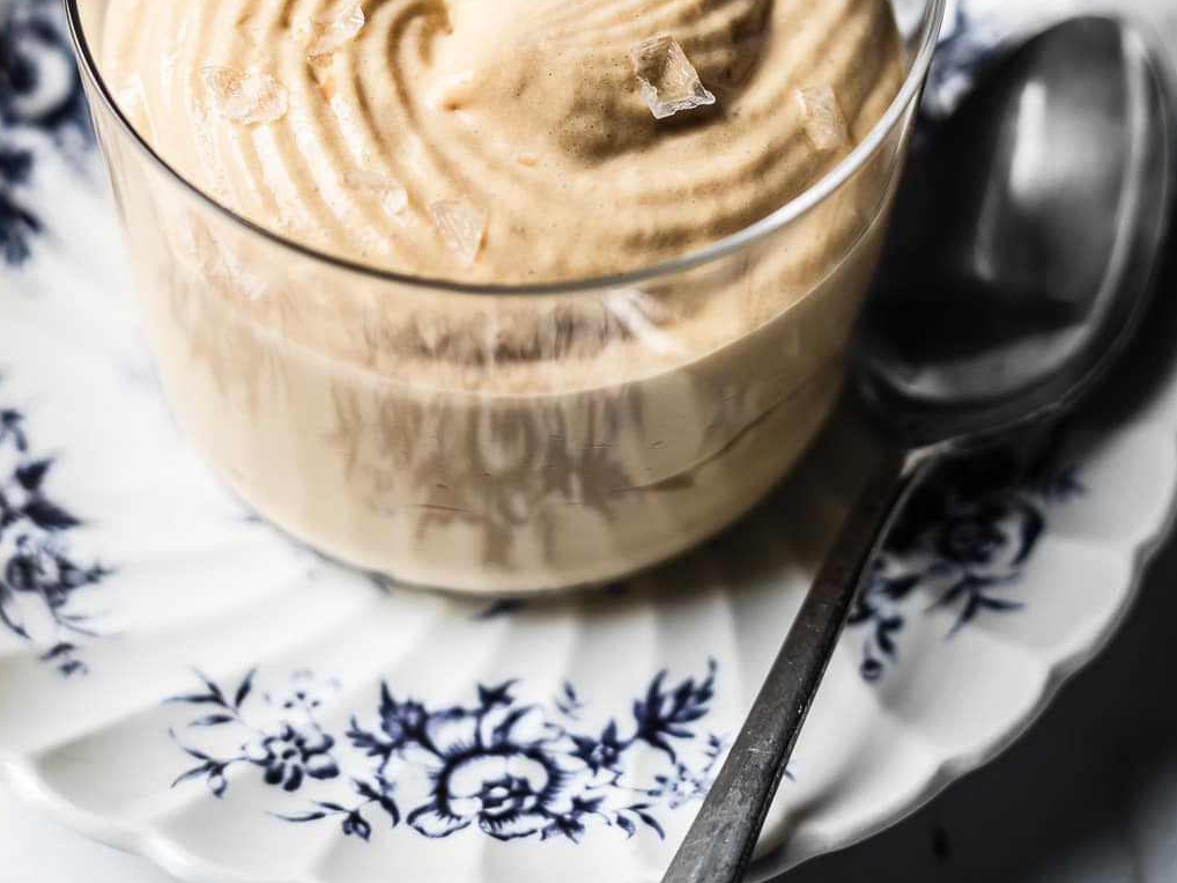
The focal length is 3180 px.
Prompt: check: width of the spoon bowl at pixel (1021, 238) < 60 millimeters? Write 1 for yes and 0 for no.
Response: 1

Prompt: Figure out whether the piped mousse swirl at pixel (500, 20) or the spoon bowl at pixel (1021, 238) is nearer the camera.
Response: the piped mousse swirl

